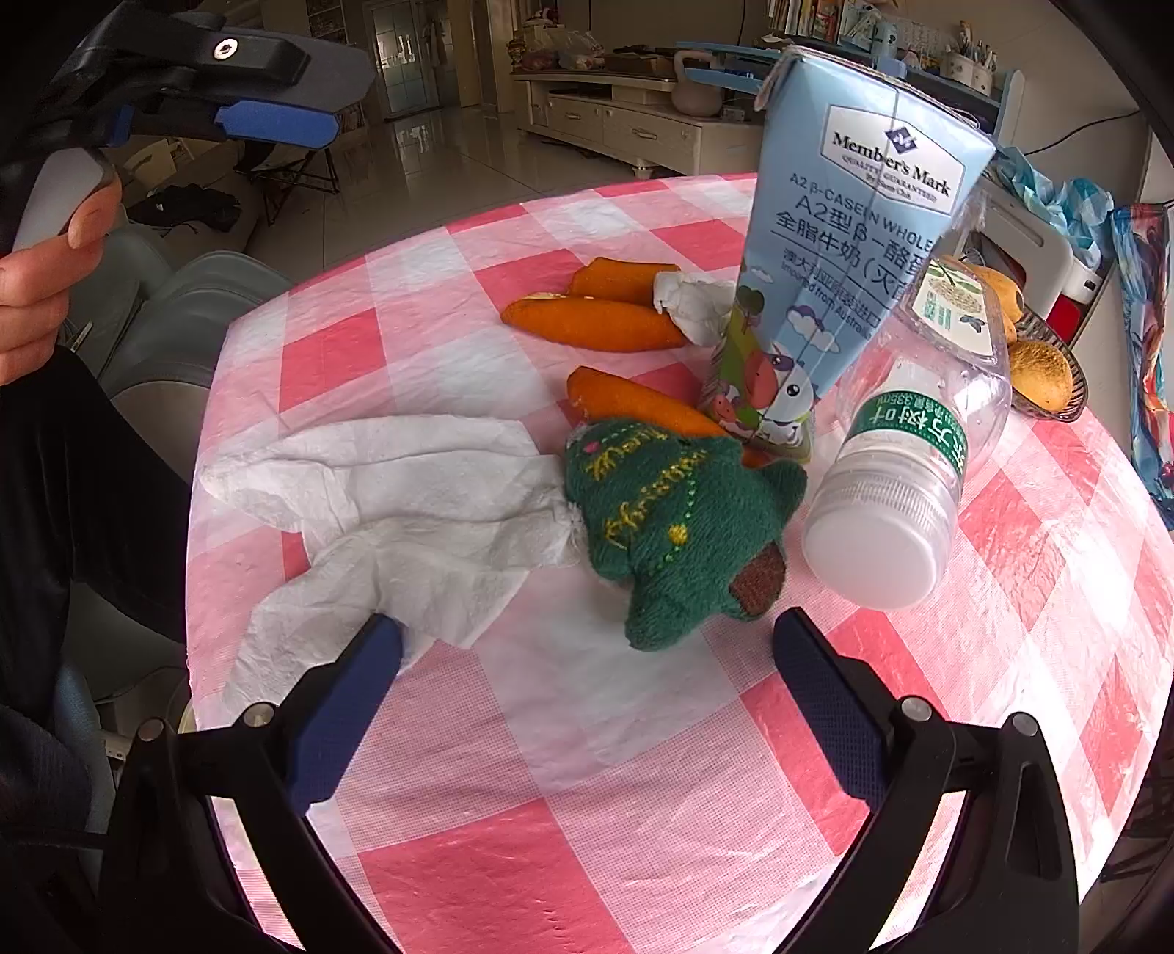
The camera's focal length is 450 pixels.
Picture this frame reflected across its horizontal center line. On which side of the green knitted toy, left or right, does the white tissue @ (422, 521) land?

left

Suppose a bug flipped the camera feed horizontally. Would the plastic bottle @ (923, 409) then show up to the right or left of the green knitted toy?

left

If a sheet were pulled sideways across the picture so it covered the plastic bottle @ (923, 409) before the white tissue, which side would it come from, left or right?

right

